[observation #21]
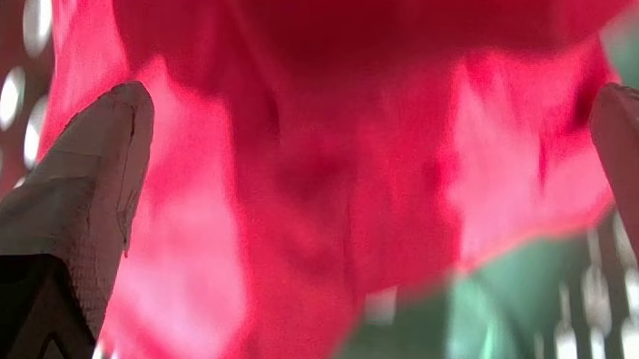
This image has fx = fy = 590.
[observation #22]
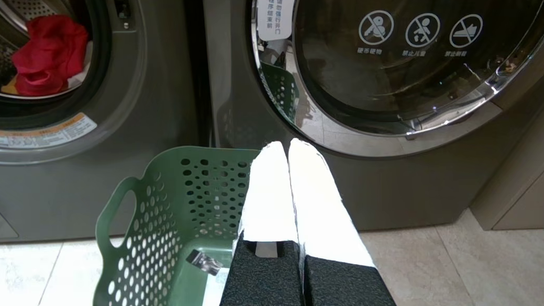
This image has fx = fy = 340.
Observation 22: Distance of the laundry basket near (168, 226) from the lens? ~29.2 inches
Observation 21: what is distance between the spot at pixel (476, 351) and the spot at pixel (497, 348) ~0.5 inches
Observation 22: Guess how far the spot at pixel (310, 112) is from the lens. ~24.4 inches
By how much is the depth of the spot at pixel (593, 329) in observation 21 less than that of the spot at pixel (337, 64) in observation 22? 12.8 inches
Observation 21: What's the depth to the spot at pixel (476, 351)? ~12.8 inches
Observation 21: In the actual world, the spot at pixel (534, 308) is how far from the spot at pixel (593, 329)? ~1.4 inches
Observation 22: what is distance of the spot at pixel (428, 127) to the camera ~26.2 inches
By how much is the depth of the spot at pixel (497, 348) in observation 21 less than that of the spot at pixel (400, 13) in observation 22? 8.4 inches
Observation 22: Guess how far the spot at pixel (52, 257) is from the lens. ~32.1 inches
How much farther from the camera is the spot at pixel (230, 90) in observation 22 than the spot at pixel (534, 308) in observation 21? 12.6 inches
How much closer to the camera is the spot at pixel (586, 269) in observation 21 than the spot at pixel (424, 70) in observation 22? 13.8 inches
